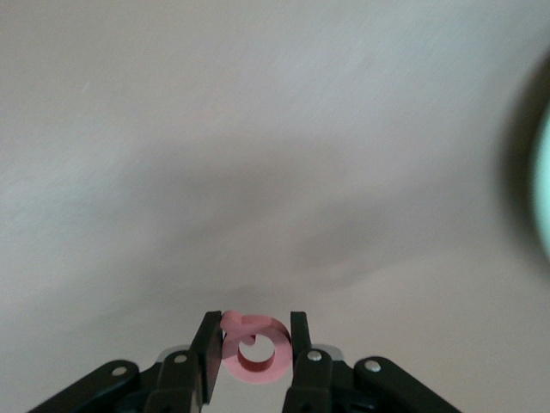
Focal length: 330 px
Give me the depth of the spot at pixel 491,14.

About 18.1 cm.

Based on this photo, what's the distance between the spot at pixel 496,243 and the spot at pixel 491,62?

About 11.0 cm.

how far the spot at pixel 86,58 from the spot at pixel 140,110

About 4.1 cm.

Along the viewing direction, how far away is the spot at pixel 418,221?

About 21.0 cm.

